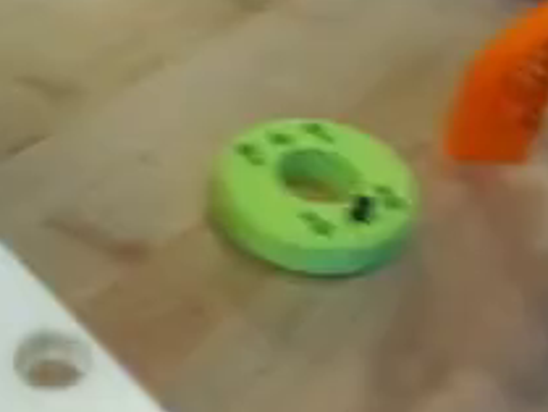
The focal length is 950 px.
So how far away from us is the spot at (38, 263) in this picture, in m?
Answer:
Maybe 0.385 meters.
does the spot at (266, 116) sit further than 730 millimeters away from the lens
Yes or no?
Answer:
no
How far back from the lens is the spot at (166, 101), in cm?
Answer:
The camera is 48.3 centimeters from the spot at (166, 101).
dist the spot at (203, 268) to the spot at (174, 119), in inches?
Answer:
Around 4.1 inches.
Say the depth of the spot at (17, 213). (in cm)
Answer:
Close to 40.5 centimeters.
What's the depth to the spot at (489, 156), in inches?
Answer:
Around 19.1 inches.
